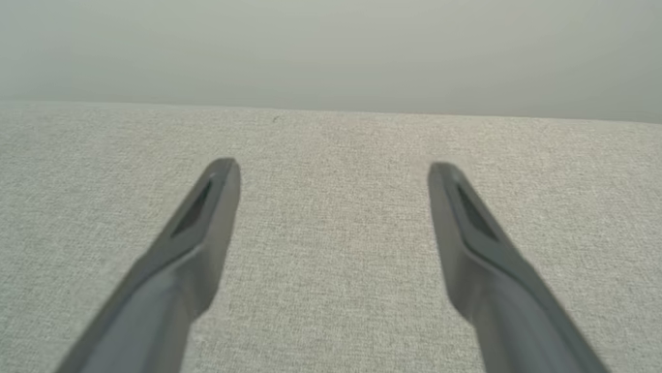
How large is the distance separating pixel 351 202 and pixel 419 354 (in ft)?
0.41

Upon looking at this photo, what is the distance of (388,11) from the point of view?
0.61 meters

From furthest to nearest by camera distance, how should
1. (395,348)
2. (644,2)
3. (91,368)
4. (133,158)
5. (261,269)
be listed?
(644,2)
(133,158)
(261,269)
(395,348)
(91,368)

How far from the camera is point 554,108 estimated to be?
0.66m

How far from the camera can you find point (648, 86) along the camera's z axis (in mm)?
616

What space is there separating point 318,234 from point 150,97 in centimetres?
55.1

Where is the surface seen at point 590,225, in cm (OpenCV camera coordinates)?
(17.9, 2.6, 33.7)

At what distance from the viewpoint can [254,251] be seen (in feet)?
1.03

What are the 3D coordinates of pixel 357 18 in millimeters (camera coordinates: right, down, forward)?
(36, -226, 620)

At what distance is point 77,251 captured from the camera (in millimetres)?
313

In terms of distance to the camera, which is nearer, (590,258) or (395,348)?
(395,348)

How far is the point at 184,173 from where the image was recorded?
1.245 feet

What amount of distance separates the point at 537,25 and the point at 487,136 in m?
0.25

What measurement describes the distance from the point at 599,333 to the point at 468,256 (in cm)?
23.1

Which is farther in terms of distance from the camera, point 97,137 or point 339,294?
point 97,137

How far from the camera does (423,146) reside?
0.42 m

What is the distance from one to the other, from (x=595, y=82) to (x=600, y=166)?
0.29 meters

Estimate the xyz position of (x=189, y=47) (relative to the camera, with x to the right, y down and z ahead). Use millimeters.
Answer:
(-214, -209, 691)

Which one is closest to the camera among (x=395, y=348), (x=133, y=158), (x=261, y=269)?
(x=395, y=348)

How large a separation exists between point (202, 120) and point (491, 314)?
1.384ft

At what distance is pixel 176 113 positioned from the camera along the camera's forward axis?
0.47 m

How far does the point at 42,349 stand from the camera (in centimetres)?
26.0

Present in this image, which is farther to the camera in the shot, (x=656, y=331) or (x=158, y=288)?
(x=656, y=331)
